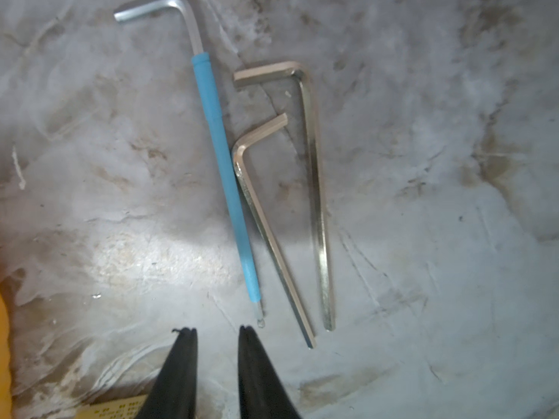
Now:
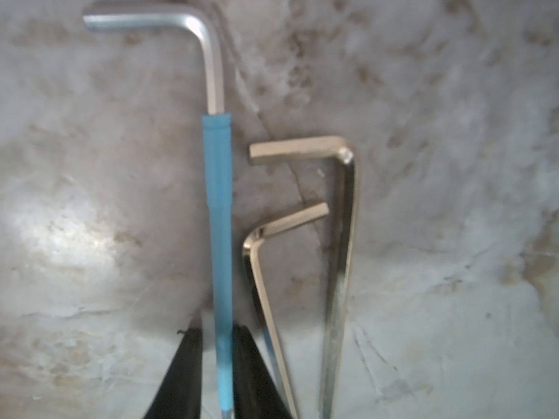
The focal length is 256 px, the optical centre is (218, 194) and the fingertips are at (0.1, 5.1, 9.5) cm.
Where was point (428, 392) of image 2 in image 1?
[424, 303]
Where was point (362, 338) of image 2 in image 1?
[348, 242]
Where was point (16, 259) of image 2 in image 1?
[85, 173]
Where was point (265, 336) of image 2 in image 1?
[263, 237]
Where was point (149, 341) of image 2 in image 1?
[176, 243]
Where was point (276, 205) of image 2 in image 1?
[259, 122]
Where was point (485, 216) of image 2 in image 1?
[429, 122]
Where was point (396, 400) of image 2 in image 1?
[395, 312]
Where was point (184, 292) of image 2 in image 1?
[199, 198]
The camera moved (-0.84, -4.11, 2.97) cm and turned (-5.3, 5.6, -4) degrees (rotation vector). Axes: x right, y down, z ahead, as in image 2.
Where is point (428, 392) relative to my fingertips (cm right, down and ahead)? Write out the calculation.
Same point in image 1: (424, 303)
Lens distortion: small
With the camera's turn undone = (424, 303) rotated by (5.3, -5.6, 4) degrees = (373, 282)
Disparity in y = 282 − 392 = -110 px
Pixels from centre = 282 − 194 = 88 px
Depth = (focal length × move down − pixels from centre × move ahead) ÷ disparity = (256 × (-4.11) − 88 × 2.97) ÷ (-110) = (-1052.16 − 261.36) ÷ (-110) = -1313.52 ÷ (-110) = 11.9 cm
Right of the camera ≈ 9.8 cm
Down from the camera ≈ 8.6 cm
From the fingertips = (right, down, depth) − fingertips = (9.8, 8.6, 11.9) − (0.1, 5.1, 9.5) = (9.7, 3.5, 2.4) cm
Would the fingertips close on that exact spot? no
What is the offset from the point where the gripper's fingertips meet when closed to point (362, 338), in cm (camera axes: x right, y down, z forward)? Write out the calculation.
Same point in image 1: (348, 242)
Lens distortion: small
With the camera's turn undone = (348, 242) rotated by (5.3, -5.6, 4) degrees = (314, 224)
Disparity in y = 224 − 338 = -114 px
Pixels from centre = 224 − 194 = 30 px
Depth = (focal length × move down − pixels from centre × move ahead) ÷ disparity = (256 × (-4.11) − 30 × 2.97) ÷ (-114) = (-1052.16 − 89.1) ÷ (-114) = -1141.26 ÷ (-114) = 10.0 cm
Right of the camera ≈ 5.6 cm
Down from the camera ≈ 5.3 cm
From the fingertips = (right, down, depth) − fingertips = (5.6, 5.3, 10.0) − (0.1, 5.1, 9.5) = (5.5, 0.2, 0.5) cm
Would the fingertips close on that exact spot? no
